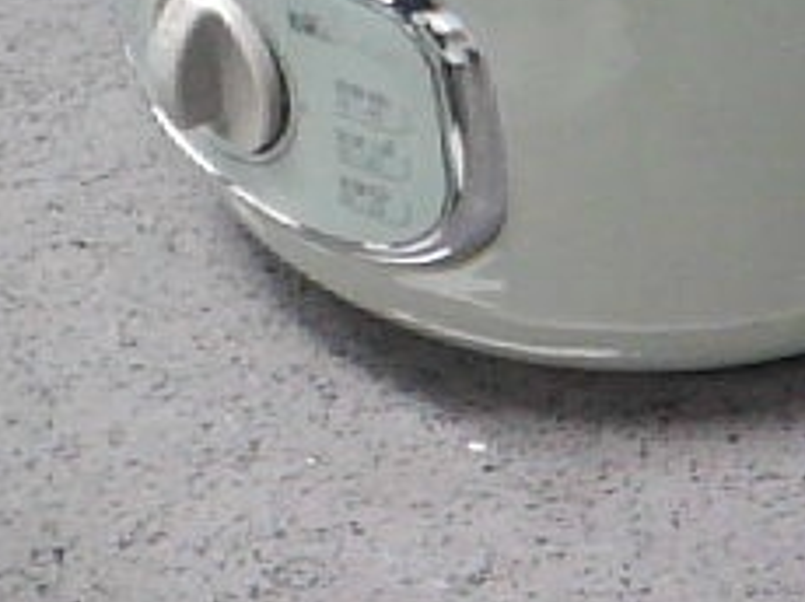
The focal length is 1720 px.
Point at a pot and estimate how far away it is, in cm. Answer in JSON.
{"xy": [596, 113], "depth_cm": 33.1}
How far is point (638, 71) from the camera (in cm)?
32.5
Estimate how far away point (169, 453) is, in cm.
39.9
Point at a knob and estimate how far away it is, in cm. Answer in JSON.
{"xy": [208, 61], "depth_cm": 35.3}
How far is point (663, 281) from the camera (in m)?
0.363
